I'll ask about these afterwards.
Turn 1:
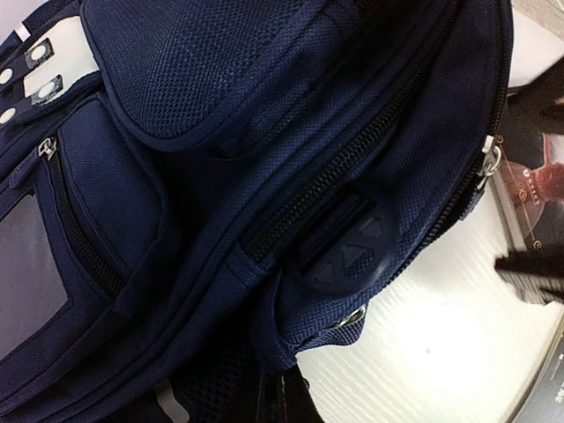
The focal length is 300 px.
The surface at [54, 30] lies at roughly 0.17 m from the camera.
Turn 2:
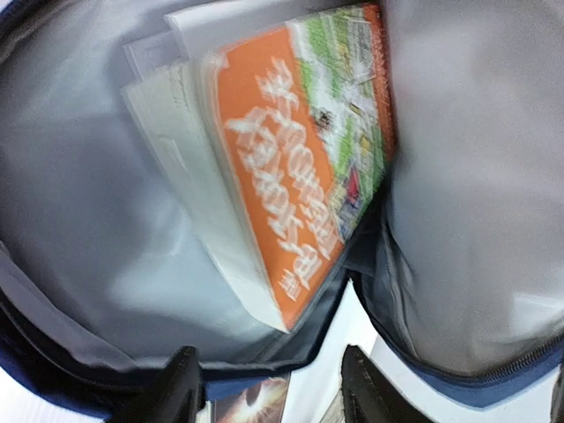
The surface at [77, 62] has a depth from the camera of 0.09 m.
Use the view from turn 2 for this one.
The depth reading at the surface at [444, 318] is 0.18 m.
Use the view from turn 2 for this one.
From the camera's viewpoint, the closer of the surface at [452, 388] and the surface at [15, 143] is the surface at [15, 143].
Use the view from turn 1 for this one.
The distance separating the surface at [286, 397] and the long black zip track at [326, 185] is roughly 0.06 m.
